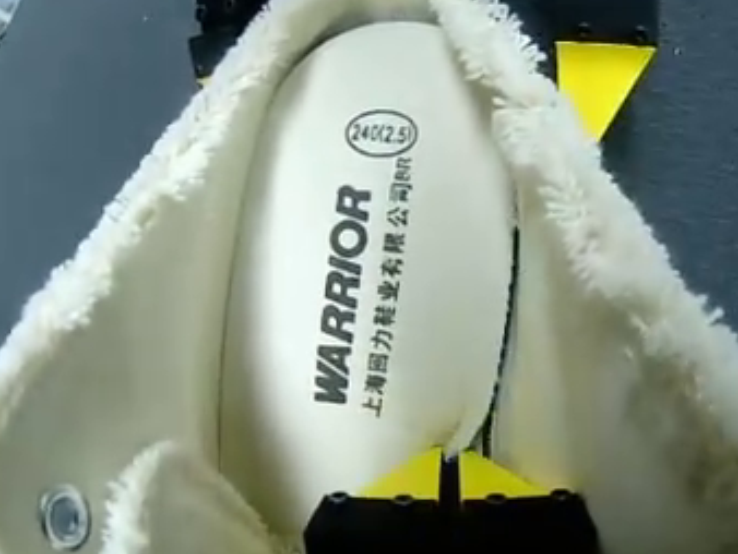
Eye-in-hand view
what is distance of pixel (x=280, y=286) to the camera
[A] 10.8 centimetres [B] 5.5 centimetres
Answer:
A
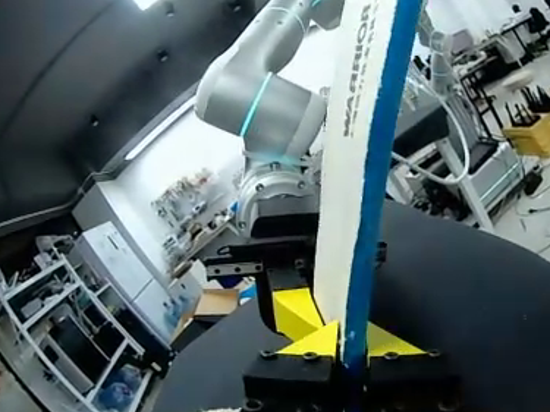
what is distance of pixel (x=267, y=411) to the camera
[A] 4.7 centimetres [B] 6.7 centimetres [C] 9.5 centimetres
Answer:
B
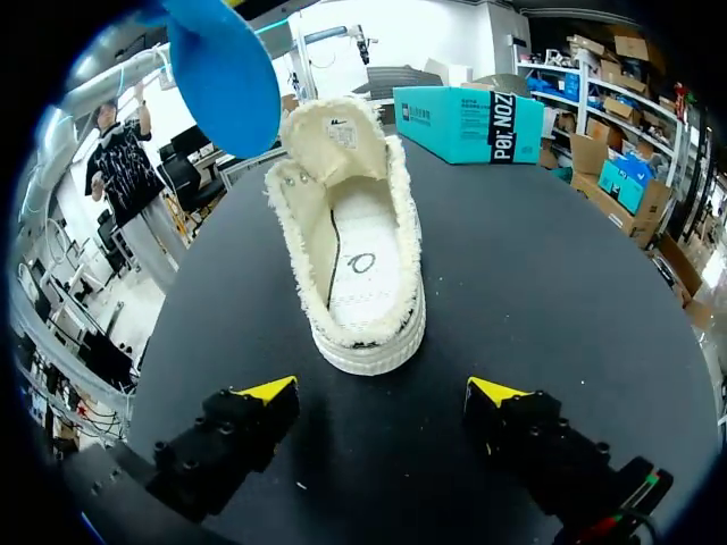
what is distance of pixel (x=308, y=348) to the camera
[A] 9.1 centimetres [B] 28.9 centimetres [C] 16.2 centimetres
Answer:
C
